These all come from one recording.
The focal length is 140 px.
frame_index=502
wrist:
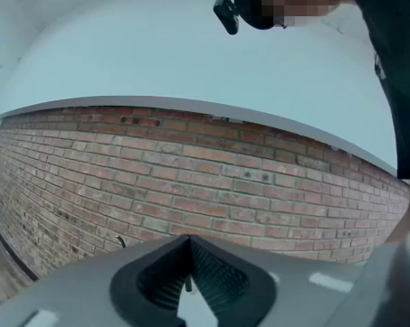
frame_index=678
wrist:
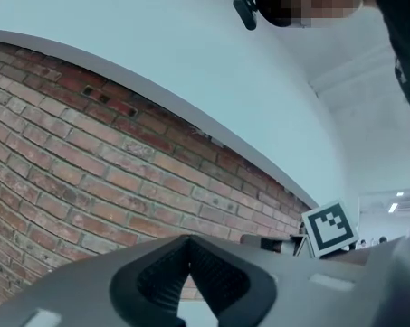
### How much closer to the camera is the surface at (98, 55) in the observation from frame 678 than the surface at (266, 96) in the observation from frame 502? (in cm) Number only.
22.9

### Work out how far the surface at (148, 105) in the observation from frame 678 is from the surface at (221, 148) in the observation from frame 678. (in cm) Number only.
34.6

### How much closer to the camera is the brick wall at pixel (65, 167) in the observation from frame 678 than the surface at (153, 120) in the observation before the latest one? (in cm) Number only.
31.6

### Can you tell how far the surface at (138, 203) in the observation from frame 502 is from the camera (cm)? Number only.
53.9

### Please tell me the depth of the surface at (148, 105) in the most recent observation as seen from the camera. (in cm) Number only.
47.1

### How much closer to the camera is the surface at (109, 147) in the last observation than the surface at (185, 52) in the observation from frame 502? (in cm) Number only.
14.9

